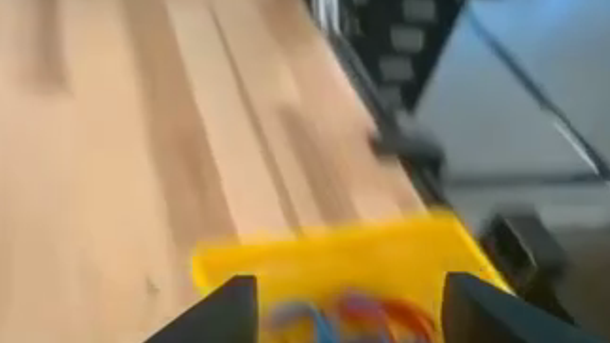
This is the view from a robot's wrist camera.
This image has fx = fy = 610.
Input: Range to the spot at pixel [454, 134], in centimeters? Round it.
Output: 210 cm.
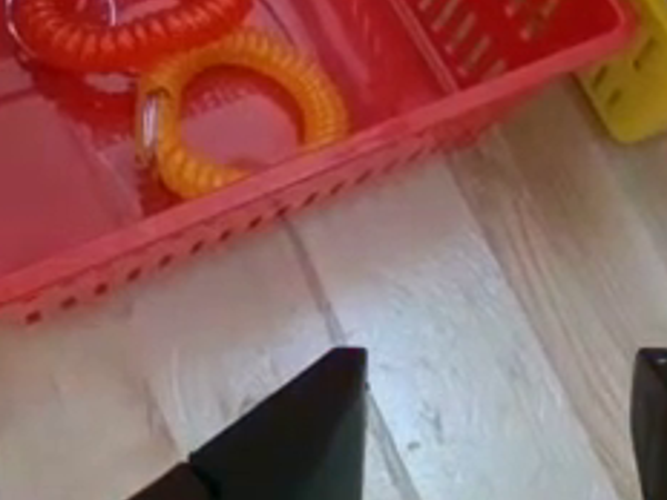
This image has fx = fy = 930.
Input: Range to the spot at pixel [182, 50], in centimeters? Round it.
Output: 22 cm.
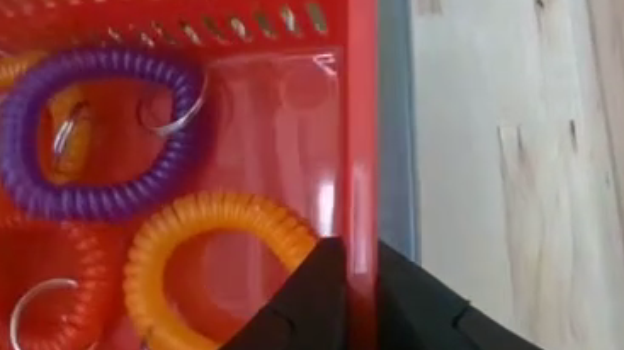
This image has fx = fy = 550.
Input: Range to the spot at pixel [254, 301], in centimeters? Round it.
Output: 16 cm.
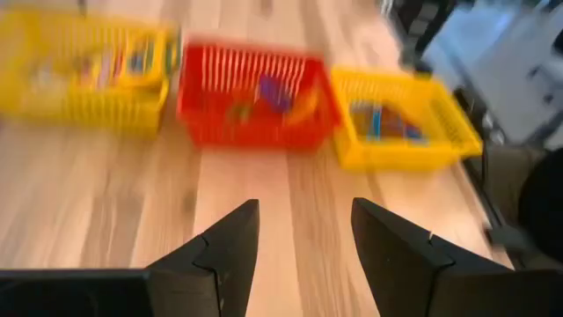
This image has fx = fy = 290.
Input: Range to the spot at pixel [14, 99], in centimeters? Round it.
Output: 26 cm.
